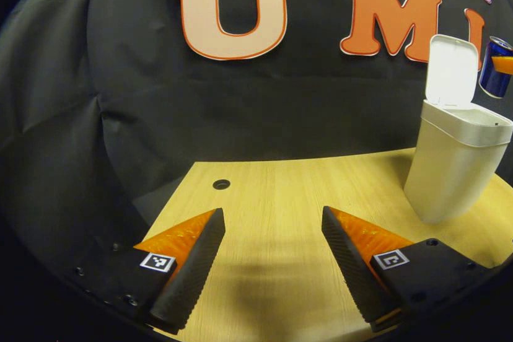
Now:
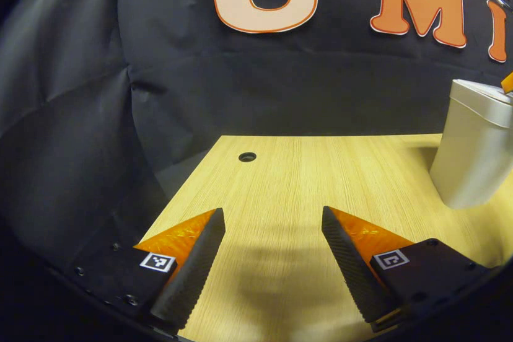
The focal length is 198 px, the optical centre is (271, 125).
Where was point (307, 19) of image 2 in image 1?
[276, 44]
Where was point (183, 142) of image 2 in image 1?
[156, 170]
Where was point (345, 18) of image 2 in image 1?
[314, 42]
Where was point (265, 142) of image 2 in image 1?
[238, 168]
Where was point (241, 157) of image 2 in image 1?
[215, 184]
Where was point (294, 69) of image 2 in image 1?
[263, 96]
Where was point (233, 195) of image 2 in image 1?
hidden
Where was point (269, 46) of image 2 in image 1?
[237, 73]
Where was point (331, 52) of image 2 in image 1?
[300, 78]
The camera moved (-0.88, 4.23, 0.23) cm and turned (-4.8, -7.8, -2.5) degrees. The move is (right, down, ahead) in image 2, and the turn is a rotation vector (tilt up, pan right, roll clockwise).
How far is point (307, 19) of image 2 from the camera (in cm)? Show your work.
In image 1: (276, 44)
Lens distortion: too large to triangulate
Depth ≈ 46.7 cm
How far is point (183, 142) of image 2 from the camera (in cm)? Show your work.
In image 1: (156, 170)
Lens distortion: too large to triangulate
Depth ≈ 67.5 cm
